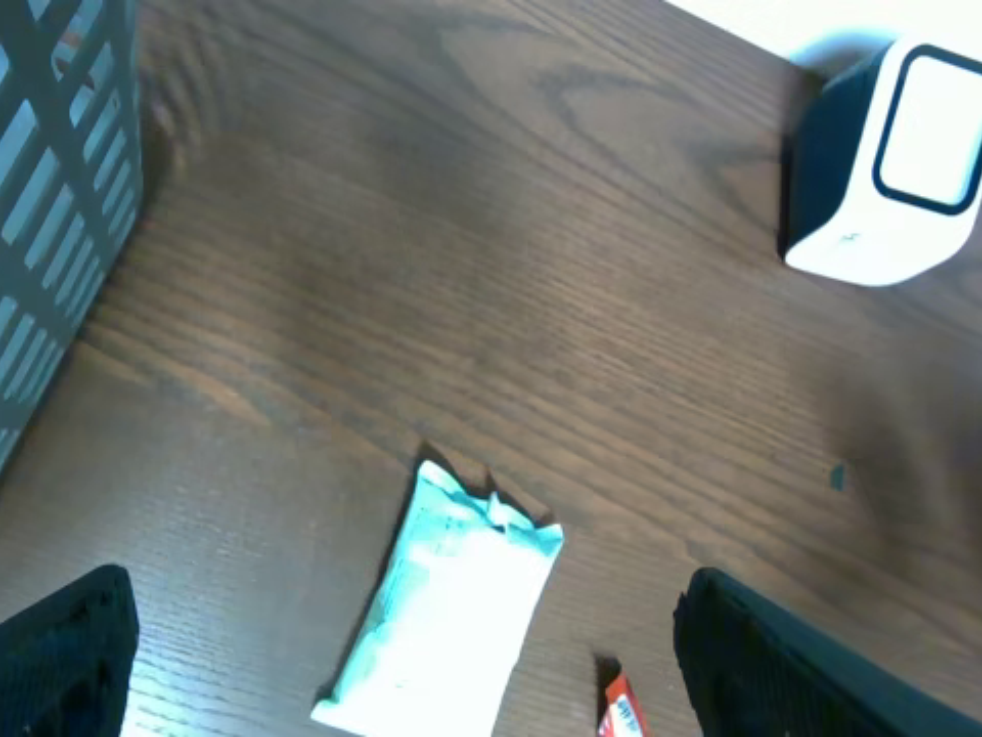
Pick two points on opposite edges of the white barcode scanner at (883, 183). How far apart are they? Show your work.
True size ≈ 13.9 cm
Endpoints: (859, 282), (919, 42)
Size in pixels = √((919 - 859)² + (282 - 42)²) = 247 px
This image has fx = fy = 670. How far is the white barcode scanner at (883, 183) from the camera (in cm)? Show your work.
Depth = focal length × true size / size in pixels = 670 × 13.9 / 247 = 37.7 cm
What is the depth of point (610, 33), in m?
0.428
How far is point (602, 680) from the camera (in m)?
0.352
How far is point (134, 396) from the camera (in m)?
0.323
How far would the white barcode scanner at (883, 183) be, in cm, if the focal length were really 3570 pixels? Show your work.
Depth = focal length × true size / size in pixels = 3570 × 13.9 / 247 = 200.9 cm
